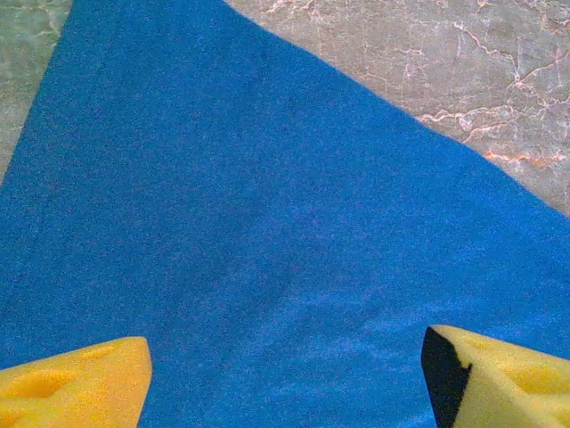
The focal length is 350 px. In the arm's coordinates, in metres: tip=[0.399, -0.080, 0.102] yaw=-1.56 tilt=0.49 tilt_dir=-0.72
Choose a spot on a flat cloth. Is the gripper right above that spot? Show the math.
Flat cloth: at (267, 223)
Going straight down, the gripper lands at: (229, 269)
Error right in the image: about 0.020 m
Error up in the image: about 0.023 m
Image right, in the arm's axes = (cos(yaw), sin(yaw)) = (cos(-1.56), sin(-1.56)) = (0.011, -1.000)
Image up, in the arm's axes = (-sin(yaw), cos(yaw)) = (1.000, 0.011)
Move = error right * image right + error up * image up = 0.020 * (0.011, -1.000) + 0.023 * (1.000, 0.011) = (0.023, -0.020) m
Target = tip + move = (0.399, -0.080) + (0.023, -0.020) = (0.422, -0.100) m
Distance to move = sqrt(0.023^2 + (-0.020)^2) = 0.030 m
Lined up (within 0.02 m)? 0.030 >= 0.02, so no
